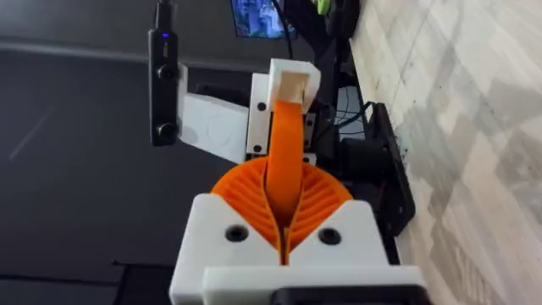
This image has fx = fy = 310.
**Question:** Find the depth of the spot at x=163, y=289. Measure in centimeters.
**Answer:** 180.9cm.

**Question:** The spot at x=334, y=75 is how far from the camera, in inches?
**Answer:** I'd estimate 35.0in.

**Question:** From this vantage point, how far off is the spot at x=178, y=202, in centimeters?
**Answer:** I'd say 240.9cm.

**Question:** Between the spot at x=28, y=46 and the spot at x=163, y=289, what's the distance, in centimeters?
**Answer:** I get 325.3cm.

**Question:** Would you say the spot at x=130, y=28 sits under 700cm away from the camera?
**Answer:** Yes

